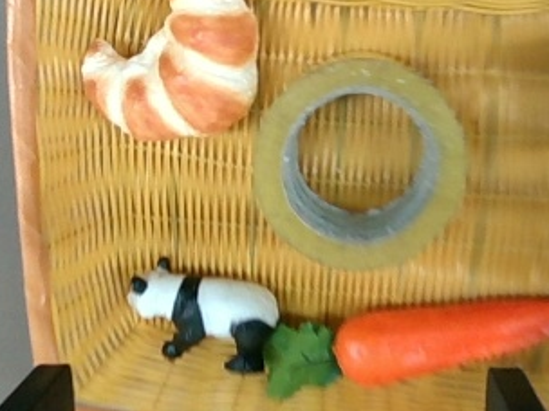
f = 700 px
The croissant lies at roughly three hundred fifty-eight millimetres from the camera.
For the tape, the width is one hundred eight millimetres.
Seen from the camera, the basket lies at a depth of three hundred eighty-three millimetres.
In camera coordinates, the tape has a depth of three hundred seventy-six millimetres.
